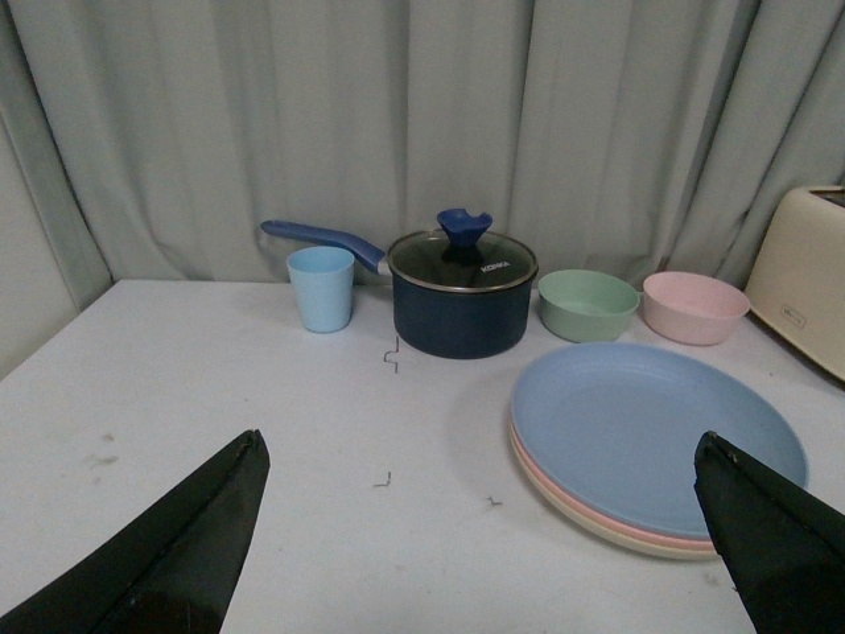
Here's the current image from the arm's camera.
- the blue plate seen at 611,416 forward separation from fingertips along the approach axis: 0.300 m
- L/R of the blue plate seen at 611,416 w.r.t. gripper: right
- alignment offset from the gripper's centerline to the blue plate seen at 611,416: right by 0.166 m and down by 0.246 m
